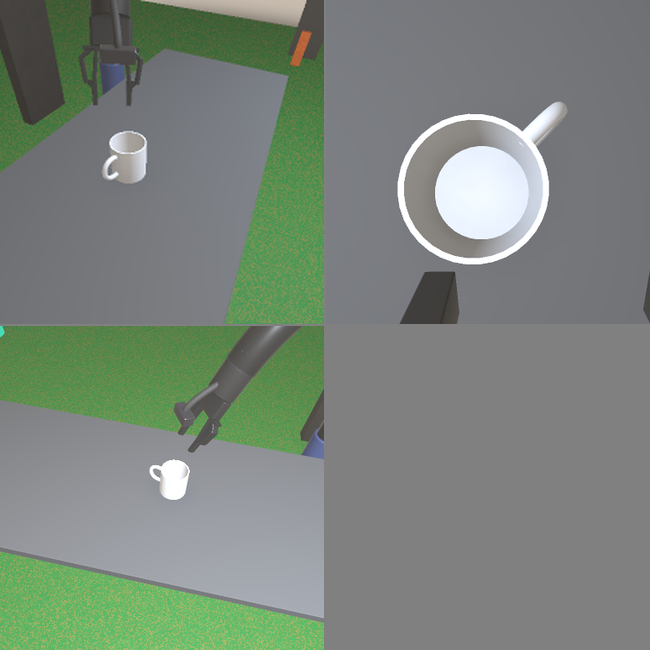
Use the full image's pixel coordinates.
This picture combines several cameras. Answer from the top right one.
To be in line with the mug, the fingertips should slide 4 cm to the left.
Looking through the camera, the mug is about 24 cm away.
